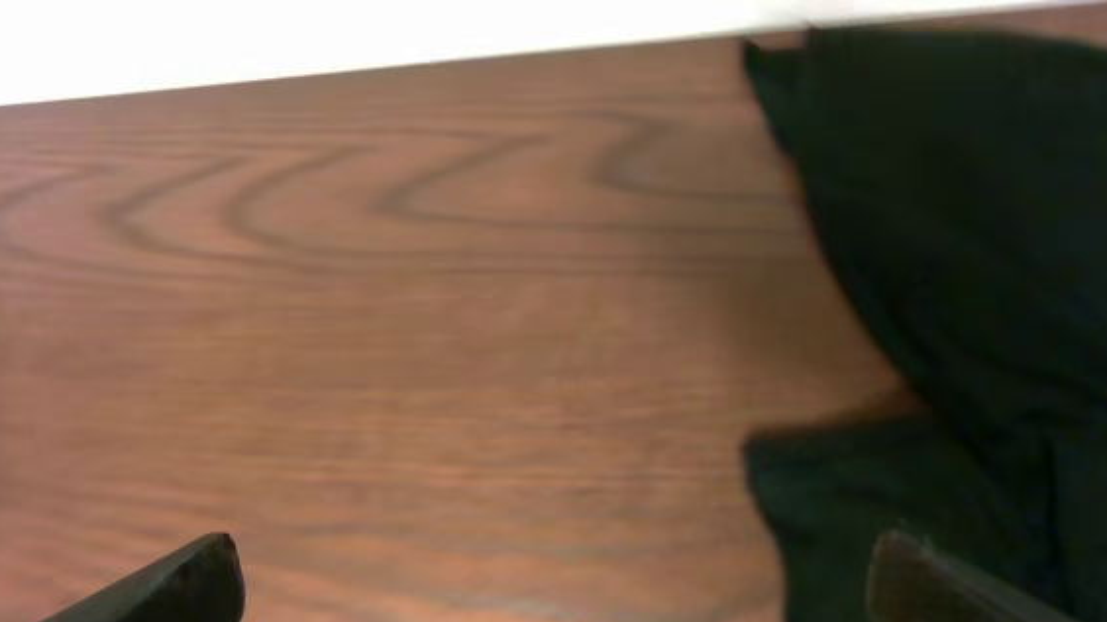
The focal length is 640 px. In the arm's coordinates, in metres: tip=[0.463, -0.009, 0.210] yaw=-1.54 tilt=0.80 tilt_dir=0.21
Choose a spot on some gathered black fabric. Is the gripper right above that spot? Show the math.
Gathered black fabric: at (984, 146)
Going straight down, the gripper lands at: (637, 588)
Offset right in the image ≈ 0.189 m
Offset up in the image ≈ 0.213 m
Image right, in the arm's axes = (cos(yaw), sin(yaw)) = (cos(-1.54), sin(-1.54)) = (0.031, -1.000)
Image up, in the arm's axes = (-sin(yaw), cos(yaw)) = (1.000, 0.031)
Move = offset right * image right + offset up * image up = 0.189 * (0.031, -1.000) + 0.213 * (1.000, 0.031) = (0.219, -0.182) m
Goal = tip + move = (0.463, -0.009) + (0.219, -0.182) = (0.682, -0.191) m
Distance to move = sqrt(0.219^2 + (-0.182)^2) = 0.285 m
Lined up (within 0.02 m)? 0.285 >= 0.02, so no
